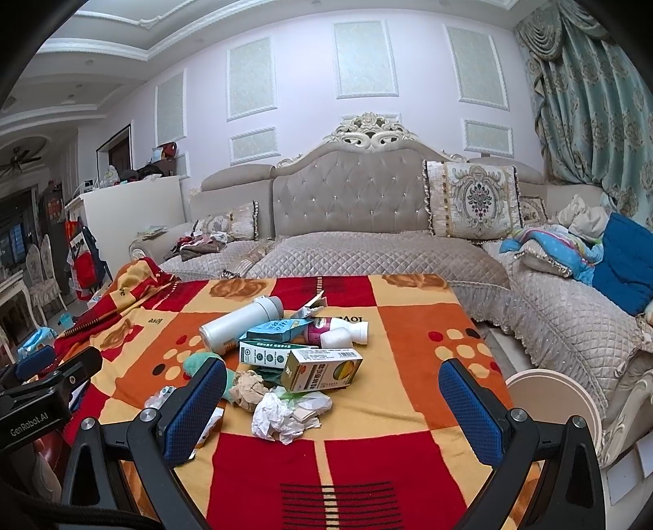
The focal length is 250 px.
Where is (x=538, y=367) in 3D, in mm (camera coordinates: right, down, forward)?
(863, 321, 734)

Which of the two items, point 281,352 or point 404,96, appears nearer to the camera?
point 281,352

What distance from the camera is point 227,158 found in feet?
6.254

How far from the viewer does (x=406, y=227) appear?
1.604 m

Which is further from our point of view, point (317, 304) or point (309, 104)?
point (309, 104)

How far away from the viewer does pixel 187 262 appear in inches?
54.86

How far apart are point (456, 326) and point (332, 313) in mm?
260

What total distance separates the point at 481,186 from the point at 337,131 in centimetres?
110.8

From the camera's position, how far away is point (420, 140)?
158.5 cm

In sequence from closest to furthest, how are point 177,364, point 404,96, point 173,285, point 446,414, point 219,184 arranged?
1. point 446,414
2. point 177,364
3. point 173,285
4. point 404,96
5. point 219,184

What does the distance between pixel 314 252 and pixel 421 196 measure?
83.1cm

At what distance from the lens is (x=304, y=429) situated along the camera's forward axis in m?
0.281

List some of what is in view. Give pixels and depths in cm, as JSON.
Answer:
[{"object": "yellow box", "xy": [324, 368], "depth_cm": 30.2}]

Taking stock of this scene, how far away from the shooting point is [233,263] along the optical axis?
137.5 centimetres

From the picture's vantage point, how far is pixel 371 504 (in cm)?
18.2

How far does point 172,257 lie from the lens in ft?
5.091

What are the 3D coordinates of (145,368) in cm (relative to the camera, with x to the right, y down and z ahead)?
(-36.3, 15.8, 38.6)

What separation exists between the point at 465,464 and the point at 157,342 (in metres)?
0.612
